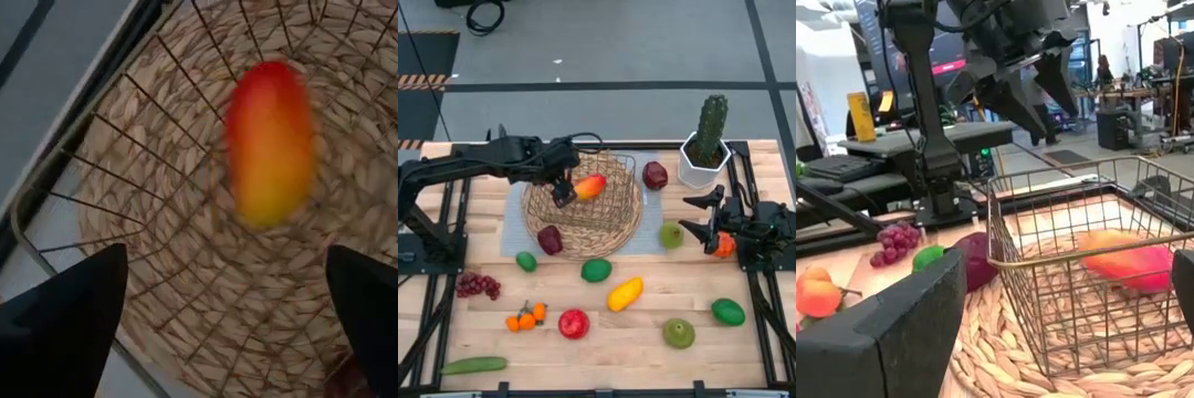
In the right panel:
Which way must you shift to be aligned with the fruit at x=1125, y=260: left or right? Right.
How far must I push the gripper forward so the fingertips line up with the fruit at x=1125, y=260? 0.249m.
